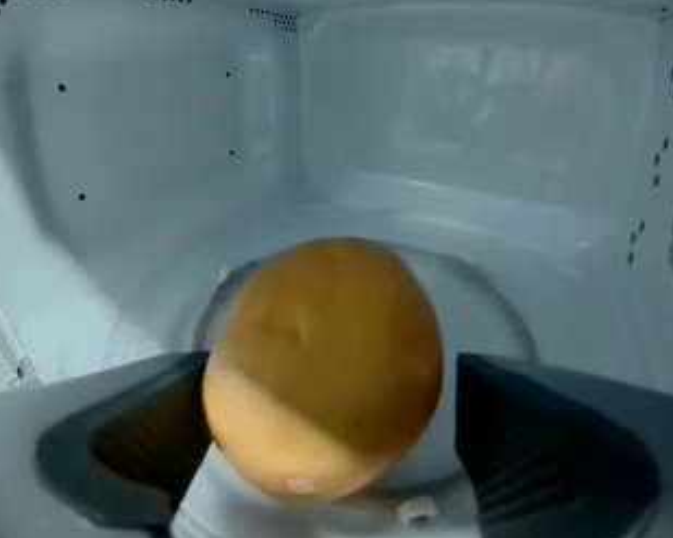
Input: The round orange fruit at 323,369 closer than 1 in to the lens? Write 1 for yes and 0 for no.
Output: 0
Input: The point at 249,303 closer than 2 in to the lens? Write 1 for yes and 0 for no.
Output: 0
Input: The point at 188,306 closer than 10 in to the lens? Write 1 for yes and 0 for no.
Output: 1
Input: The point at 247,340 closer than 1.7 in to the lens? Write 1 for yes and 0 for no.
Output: 0
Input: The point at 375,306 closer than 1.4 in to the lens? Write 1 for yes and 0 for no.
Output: 0
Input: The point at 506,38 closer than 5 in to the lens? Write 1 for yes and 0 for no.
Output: 0
